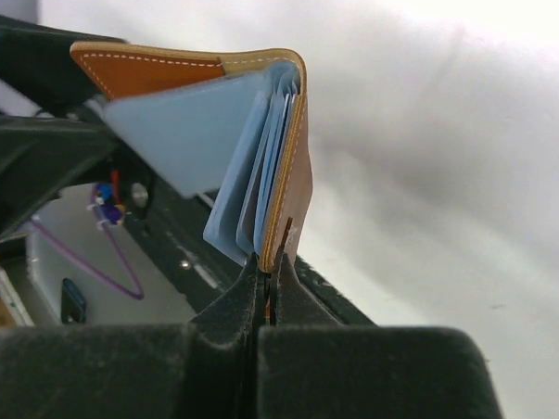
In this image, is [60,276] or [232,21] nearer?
[232,21]

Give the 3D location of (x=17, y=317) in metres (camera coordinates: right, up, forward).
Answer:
(-1.517, -0.624, 2.105)

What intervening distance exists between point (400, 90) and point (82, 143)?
171 millimetres

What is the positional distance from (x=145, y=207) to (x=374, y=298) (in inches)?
11.59

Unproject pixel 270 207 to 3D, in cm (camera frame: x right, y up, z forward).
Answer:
(-0.3, 0.1, 11.3)

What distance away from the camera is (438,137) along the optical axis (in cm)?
20.2

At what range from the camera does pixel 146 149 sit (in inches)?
5.71

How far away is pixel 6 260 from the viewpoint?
2.32 meters

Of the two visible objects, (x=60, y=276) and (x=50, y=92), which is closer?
(x=50, y=92)

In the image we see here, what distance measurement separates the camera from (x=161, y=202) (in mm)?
410

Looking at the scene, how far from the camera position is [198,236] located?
1.237ft

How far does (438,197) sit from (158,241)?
327mm

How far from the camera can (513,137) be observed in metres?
0.18

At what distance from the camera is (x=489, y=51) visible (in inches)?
6.96

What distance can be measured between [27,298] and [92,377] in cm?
265.2

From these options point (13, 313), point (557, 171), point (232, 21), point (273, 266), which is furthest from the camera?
point (13, 313)

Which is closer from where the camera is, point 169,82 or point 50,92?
point 169,82

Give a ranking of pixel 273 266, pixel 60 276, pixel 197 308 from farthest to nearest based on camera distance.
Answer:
pixel 60 276 > pixel 197 308 > pixel 273 266

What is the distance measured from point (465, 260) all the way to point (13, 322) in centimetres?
271.7

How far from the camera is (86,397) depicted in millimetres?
31

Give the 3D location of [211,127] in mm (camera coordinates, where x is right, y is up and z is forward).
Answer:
(-25, 31, 138)

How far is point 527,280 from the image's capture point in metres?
0.19

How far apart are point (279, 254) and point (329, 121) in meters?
0.15
